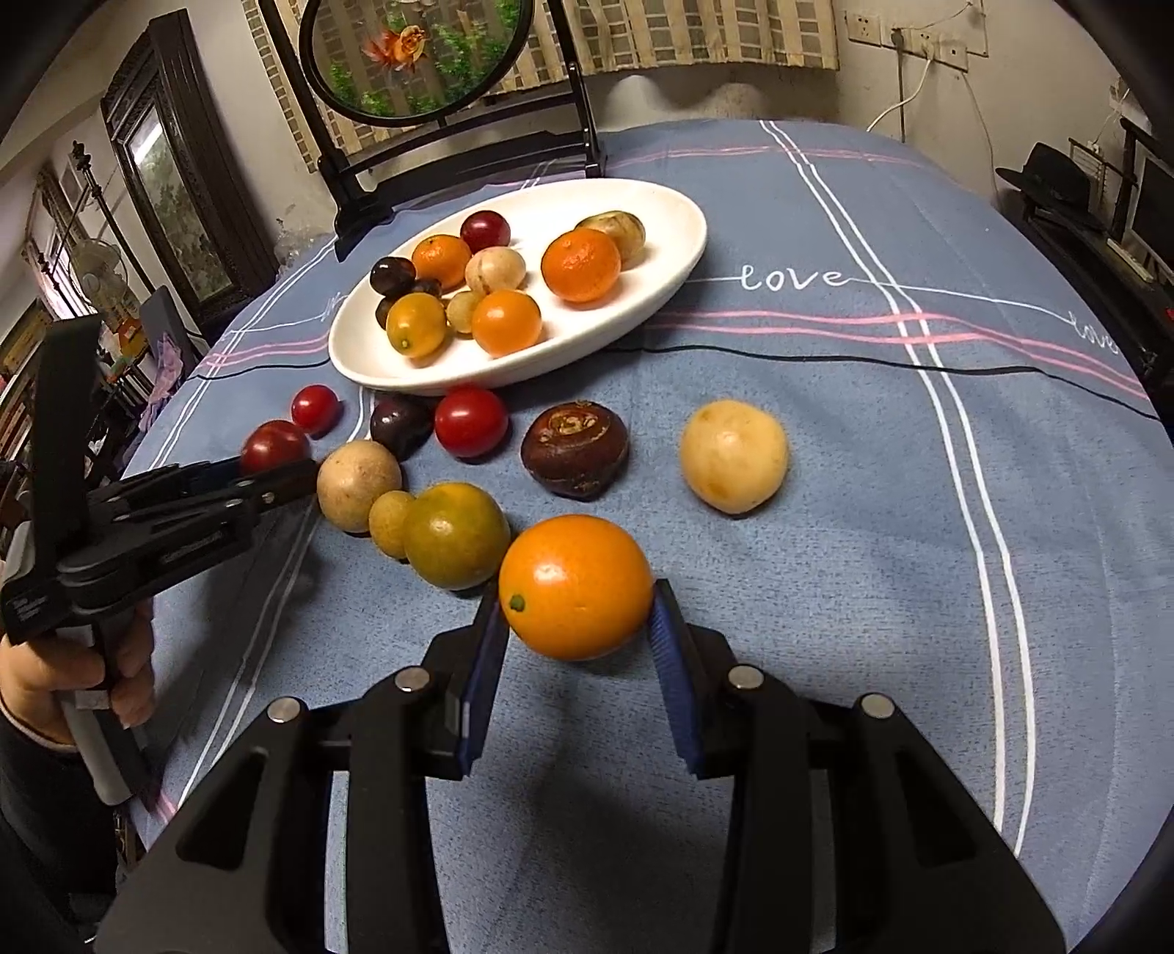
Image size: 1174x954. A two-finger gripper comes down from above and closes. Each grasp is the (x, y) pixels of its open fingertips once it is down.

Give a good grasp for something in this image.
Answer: [[651, 467], [814, 479]]

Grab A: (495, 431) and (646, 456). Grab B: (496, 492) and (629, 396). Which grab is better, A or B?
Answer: B

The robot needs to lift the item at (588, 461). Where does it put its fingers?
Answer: [[503, 481], [650, 423]]

